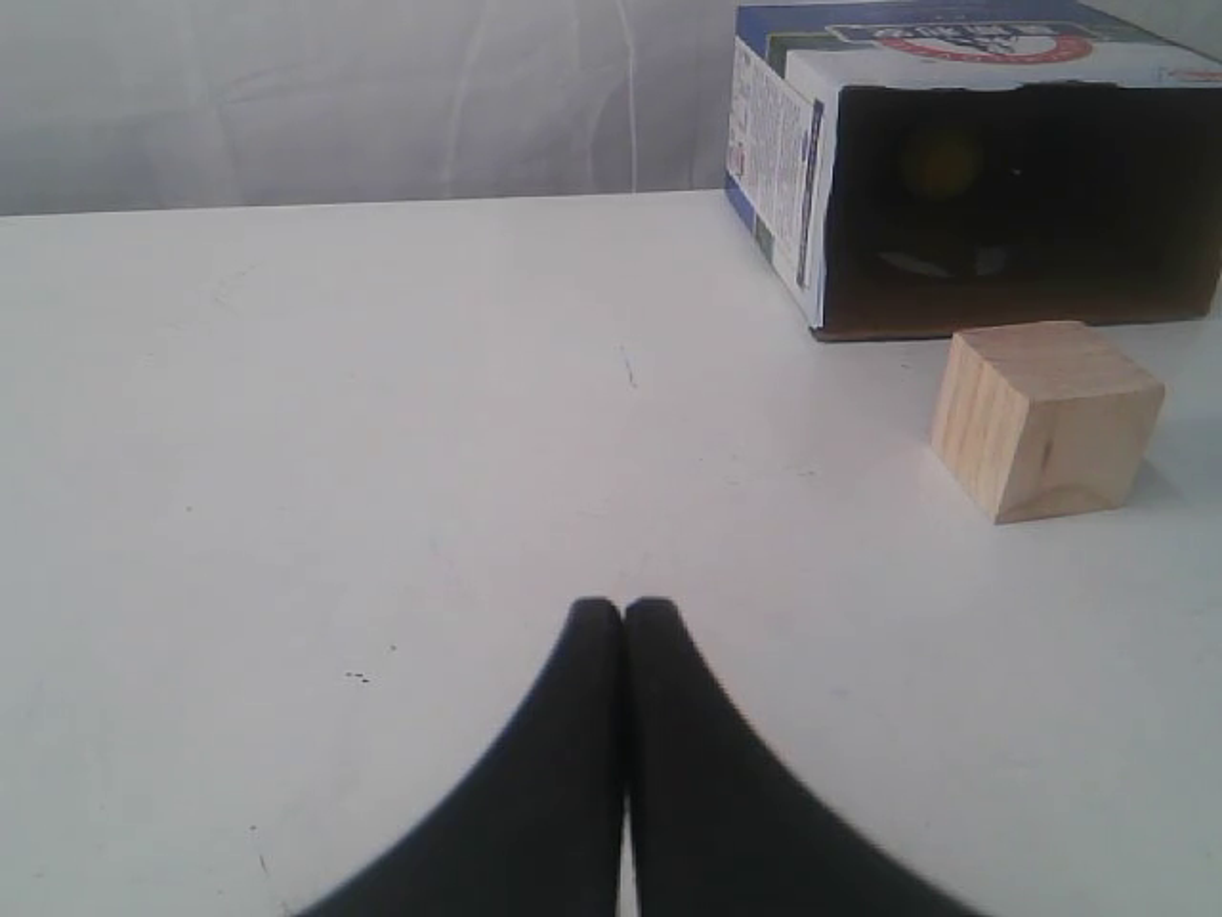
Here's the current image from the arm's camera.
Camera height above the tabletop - 241 millimeters
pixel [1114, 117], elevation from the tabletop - 119 millimeters
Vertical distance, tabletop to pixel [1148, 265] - 37 millimeters
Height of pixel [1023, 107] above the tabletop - 125 millimeters
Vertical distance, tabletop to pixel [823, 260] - 51 millimeters
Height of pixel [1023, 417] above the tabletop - 50 millimeters
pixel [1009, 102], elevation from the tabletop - 127 millimeters
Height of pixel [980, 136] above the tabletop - 112 millimeters
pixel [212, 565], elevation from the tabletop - 0 millimeters
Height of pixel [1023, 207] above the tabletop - 71 millimeters
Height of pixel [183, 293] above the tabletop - 0 millimeters
